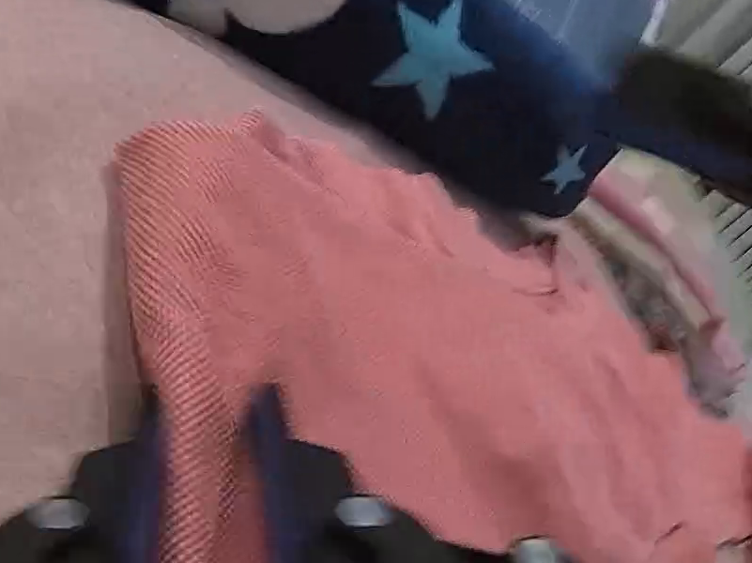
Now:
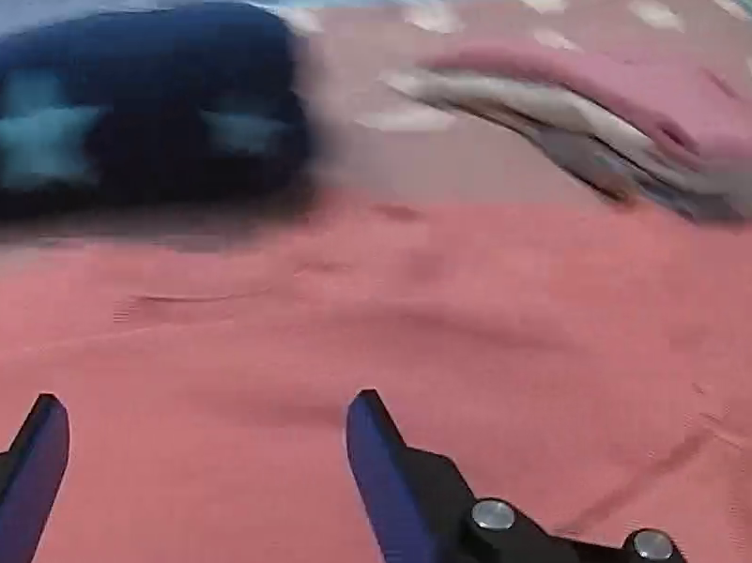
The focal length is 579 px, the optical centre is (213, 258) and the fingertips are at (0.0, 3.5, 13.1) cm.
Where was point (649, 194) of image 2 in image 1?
[679, 358]
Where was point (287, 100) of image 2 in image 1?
[593, 165]
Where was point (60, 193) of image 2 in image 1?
[389, 103]
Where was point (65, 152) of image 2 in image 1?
[437, 76]
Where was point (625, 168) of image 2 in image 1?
[681, 333]
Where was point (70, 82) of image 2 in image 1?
[469, 21]
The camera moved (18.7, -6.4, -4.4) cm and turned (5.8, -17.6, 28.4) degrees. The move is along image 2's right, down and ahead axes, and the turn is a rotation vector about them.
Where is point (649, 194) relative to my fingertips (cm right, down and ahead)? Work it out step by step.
Match in image 1: (679, 358)
Lens distortion: too large to triangulate
Depth by eye ≈ 24.3 cm
Right of the camera ≈ 23.3 cm
Down from the camera ≈ -3.4 cm
Offset = (right, down, depth) - fingertips = (23.3, -3.4, 24.3) - (0.0, 3.5, 13.1) = (23.3, -6.9, 11.2) cm
Between the fingers? no
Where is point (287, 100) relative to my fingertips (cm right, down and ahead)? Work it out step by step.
Match in image 1: (593, 165)
Lens distortion: too large to triangulate
Depth by eye ≈ 23.5 cm
Right of the camera ≈ 3.1 cm
Down from the camera ≈ -6.6 cm
Offset = (right, down, depth) - fingertips = (3.1, -6.6, 23.5) - (0.0, 3.5, 13.1) = (3.1, -10.1, 10.4) cm
Between the fingers? no
